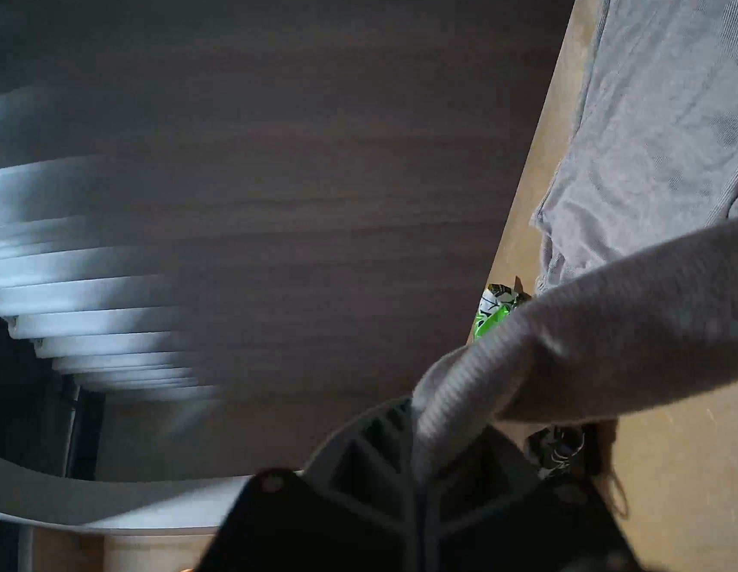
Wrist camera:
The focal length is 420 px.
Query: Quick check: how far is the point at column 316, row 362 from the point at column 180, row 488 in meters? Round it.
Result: 0.9 metres.
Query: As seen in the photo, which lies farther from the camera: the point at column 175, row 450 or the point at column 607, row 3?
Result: The point at column 175, row 450.
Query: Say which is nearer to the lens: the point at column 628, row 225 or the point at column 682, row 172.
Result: The point at column 682, row 172.
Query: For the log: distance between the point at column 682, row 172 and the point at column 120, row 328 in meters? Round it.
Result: 2.2 metres.
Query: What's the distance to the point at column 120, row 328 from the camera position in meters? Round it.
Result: 2.0 metres.
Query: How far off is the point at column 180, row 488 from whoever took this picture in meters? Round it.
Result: 1.8 metres.
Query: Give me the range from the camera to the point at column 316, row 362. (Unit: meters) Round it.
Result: 2.4 metres.
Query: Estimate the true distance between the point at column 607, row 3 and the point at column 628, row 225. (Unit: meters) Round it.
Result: 0.2 metres.
